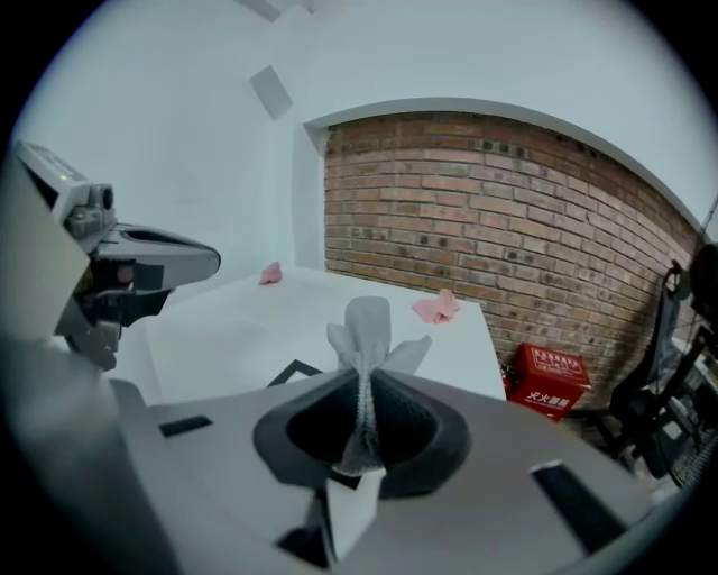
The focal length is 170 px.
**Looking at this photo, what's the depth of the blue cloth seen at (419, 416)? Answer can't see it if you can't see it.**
can't see it

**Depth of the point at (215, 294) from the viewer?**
The depth is 441 millimeters.

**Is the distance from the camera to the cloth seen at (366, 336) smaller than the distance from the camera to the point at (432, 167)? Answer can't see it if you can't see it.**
Yes.

